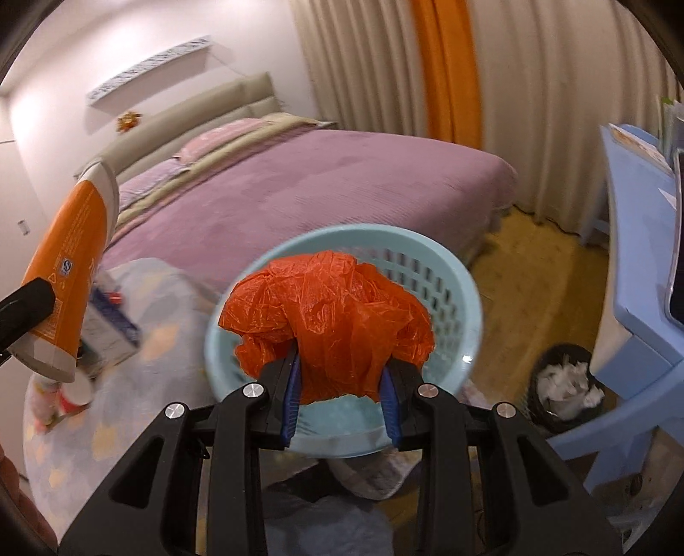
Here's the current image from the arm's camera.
**How far does the camera sit from the purple cover seen at (299, 197)?**
Roughly 83 cm.

**In terms of distance from the camera, does the light blue slotted basket seen at (453, 300) exceed the crumpled orange plastic bag seen at (329, 317)? Answer yes or no.**
yes

**The point at (257, 139) or the point at (537, 283): which one is farther away from the camera?**
The point at (257, 139) sits farther back.

